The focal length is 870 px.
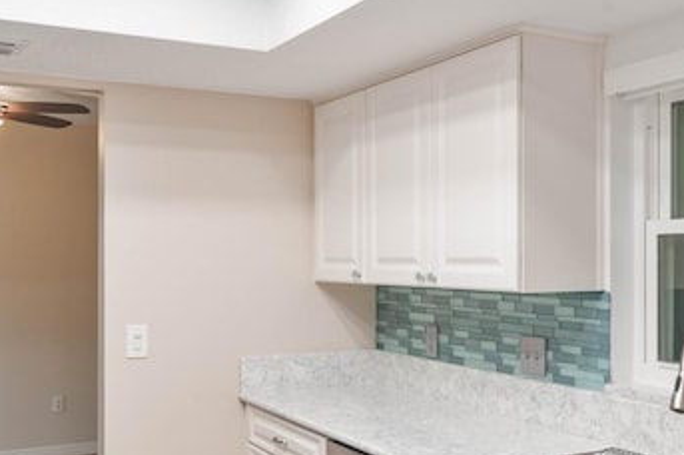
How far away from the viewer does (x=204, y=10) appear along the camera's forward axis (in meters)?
2.77

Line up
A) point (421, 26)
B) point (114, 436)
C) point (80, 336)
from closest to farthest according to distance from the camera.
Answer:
point (421, 26), point (114, 436), point (80, 336)

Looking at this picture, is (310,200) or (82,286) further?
(82,286)

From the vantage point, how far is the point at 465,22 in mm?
2445

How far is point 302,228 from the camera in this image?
12.1ft

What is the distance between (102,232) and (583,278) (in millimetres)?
1780

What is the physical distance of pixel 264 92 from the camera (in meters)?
3.55

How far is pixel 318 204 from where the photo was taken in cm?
367

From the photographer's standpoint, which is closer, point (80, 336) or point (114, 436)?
point (114, 436)

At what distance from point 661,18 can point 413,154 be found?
3.04ft

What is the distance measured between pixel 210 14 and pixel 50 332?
397cm

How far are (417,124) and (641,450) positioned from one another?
1.27m

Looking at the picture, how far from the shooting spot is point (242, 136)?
3580 millimetres

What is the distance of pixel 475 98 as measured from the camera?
2666 mm

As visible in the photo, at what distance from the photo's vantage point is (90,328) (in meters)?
6.23

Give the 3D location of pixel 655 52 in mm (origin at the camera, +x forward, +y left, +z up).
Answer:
(2445, -883, 492)

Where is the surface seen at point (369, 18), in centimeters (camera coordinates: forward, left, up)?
(243, -8, 58)

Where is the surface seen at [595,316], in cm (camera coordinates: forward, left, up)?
(263, -77, -27)

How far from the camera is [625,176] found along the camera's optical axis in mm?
2630

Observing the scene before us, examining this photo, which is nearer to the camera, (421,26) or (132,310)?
(421,26)

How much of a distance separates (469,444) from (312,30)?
50.9 inches

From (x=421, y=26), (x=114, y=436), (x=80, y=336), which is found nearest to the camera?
(x=421, y=26)

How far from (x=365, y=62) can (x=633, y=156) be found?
0.93m
